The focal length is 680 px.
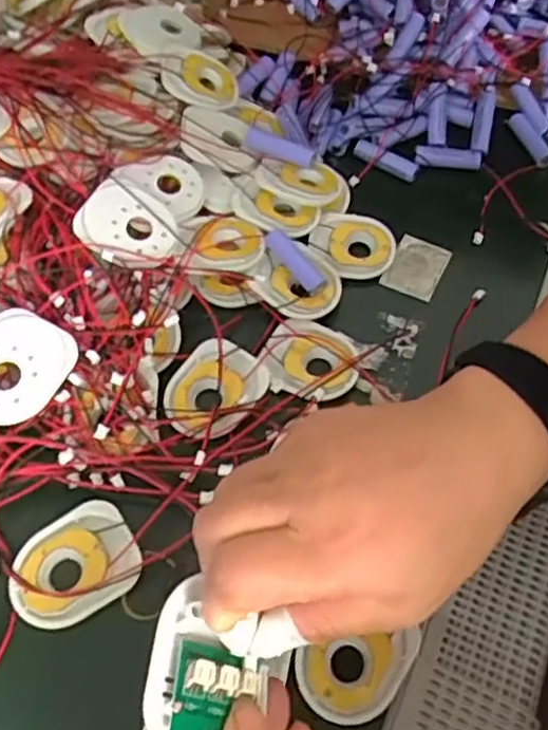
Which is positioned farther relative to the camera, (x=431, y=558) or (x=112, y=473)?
(x=112, y=473)

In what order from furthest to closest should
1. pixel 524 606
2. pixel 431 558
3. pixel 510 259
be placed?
1. pixel 510 259
2. pixel 524 606
3. pixel 431 558

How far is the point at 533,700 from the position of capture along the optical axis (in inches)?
12.80

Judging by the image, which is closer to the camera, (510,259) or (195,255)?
(195,255)

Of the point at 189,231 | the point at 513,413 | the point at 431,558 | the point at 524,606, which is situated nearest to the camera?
the point at 431,558

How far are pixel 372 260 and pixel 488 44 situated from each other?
0.21 m

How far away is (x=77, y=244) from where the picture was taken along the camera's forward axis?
1.301 ft

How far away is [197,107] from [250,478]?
0.991 feet

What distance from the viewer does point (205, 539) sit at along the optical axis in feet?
0.81

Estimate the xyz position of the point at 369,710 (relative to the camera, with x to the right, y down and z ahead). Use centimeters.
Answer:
(4.3, 14.9, 32.0)

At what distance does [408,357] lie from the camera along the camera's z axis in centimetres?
41.6

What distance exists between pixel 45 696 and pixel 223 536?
0.518 feet

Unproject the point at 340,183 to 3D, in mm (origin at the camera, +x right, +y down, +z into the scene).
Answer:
(46, -127, 460)

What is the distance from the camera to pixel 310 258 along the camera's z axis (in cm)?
43.4

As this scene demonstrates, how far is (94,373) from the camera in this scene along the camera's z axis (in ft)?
1.25

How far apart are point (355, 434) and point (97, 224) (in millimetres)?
227

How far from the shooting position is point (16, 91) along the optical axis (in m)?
0.43

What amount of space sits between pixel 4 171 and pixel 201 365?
177mm

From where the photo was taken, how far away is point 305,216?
0.44 metres

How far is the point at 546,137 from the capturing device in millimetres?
493

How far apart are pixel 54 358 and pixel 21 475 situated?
0.06 m

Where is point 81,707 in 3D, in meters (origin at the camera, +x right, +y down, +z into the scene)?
(-0.085, 0.151, 0.340)

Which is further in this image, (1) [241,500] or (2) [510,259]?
(2) [510,259]
